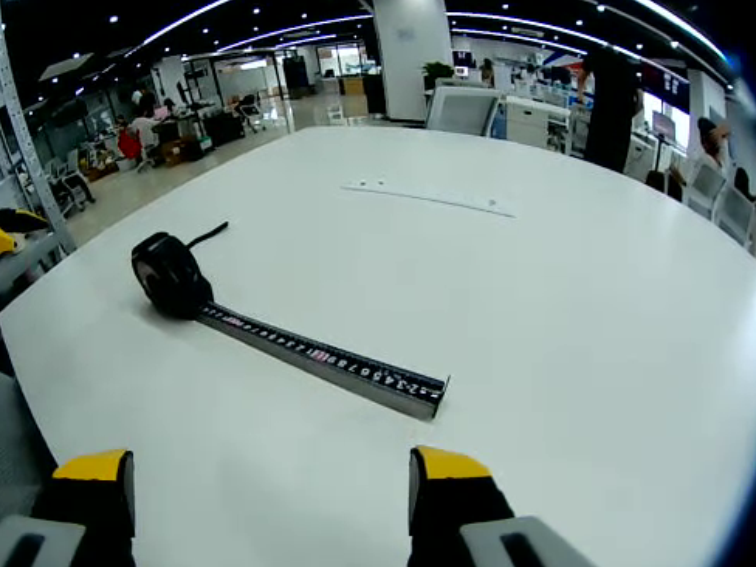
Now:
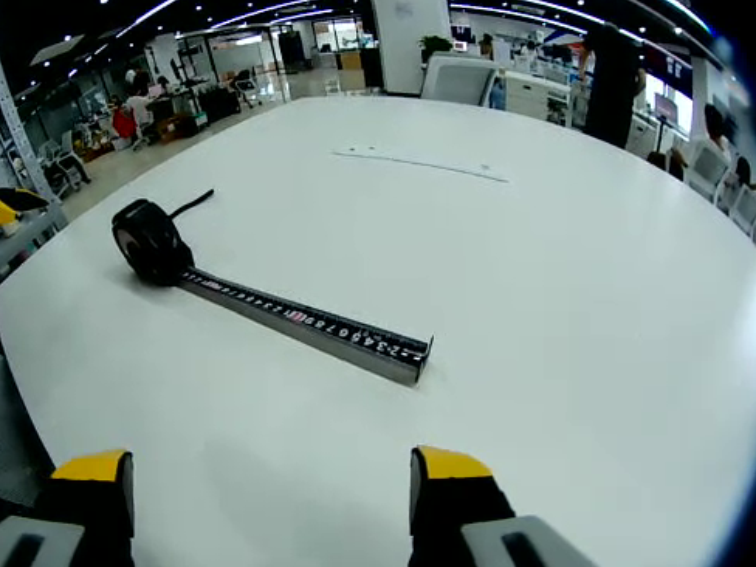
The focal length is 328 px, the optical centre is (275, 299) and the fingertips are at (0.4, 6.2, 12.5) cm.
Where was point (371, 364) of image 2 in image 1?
[391, 402]
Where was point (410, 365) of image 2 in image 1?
[428, 403]
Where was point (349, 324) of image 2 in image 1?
[370, 363]
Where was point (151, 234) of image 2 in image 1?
[171, 267]
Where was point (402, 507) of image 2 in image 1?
[401, 511]
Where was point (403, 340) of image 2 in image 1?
[421, 378]
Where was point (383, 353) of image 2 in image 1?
[403, 391]
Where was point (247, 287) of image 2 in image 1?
[269, 325]
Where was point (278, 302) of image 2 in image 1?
[300, 341]
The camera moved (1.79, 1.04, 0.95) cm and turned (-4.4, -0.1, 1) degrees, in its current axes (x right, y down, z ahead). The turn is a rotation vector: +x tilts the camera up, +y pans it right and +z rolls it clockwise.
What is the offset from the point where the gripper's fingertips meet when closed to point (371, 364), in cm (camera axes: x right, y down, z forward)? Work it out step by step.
In image 1: (391, 402)
Lens distortion: too large to triangulate
Estimated depth: about 20.9 cm
Right of the camera: about 6.4 cm
Down from the camera: about 4.3 cm
From the fingertips = (right, down, depth) - fingertips = (6.4, 4.3, 20.9) - (0.4, 6.2, 12.5) = (6.0, -1.9, 8.4) cm
Is that point where the fingertips would close? no
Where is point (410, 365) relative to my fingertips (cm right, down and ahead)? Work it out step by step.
In image 1: (428, 403)
Lens distortion: too large to triangulate
Estimated depth: about 19.1 cm
Right of the camera: about 8.5 cm
Down from the camera: about 4.2 cm
From the fingertips = (right, down, depth) - fingertips = (8.5, 4.2, 19.1) - (0.4, 6.2, 12.5) = (8.1, -2.0, 6.6) cm
Is that point where the fingertips would close? no
